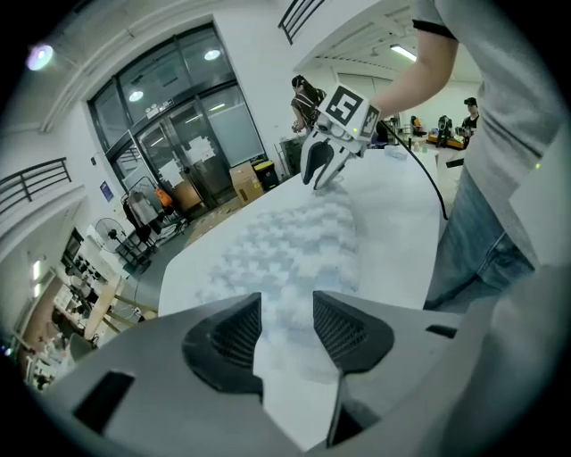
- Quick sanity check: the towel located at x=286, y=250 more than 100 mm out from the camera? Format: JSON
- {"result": true}
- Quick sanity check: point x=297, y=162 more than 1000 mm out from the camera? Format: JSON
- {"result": true}
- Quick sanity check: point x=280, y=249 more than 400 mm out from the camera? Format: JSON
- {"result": false}
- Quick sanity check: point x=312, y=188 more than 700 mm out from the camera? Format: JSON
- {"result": false}
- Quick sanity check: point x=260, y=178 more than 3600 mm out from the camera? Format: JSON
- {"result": false}
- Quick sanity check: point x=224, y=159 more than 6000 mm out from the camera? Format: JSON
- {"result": false}
